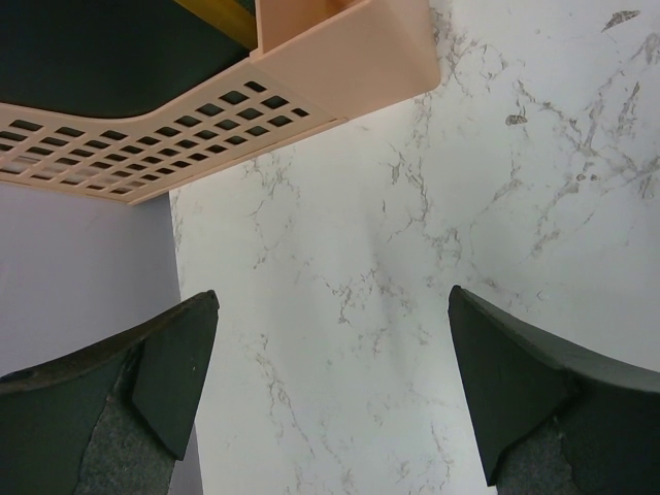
From where this photo was taken, how far away is the point at [587, 261]?
A: 8.8cm
B: 19.4cm
Answer: B
nearer the camera? the point at [87, 271] or the point at [537, 48]
A: the point at [537, 48]
B: the point at [87, 271]
Answer: A
How far is it from the point at [390, 323] over to the point at [110, 190]?
A: 28.2cm
B: 50.0cm
Answer: A
Measure the straight-line distance from the point at [587, 261] to the point at [537, 48].
A: 11.5cm
B: 25.0cm
C: 16.9cm
D: 7.8cm
Answer: A
How do the point at [462, 319] and the point at [390, 323] compare, which is closer to the camera?
A: the point at [390, 323]
B: the point at [462, 319]
Answer: B
What distance is there between the point at [462, 319] and the point at [87, 271]?
A: 16.5cm
B: 70.1cm
C: 8.0cm
D: 34.0cm
Answer: D
Less than 30cm between the lens and the point at [500, 145]?
A: Yes
B: No
Answer: A
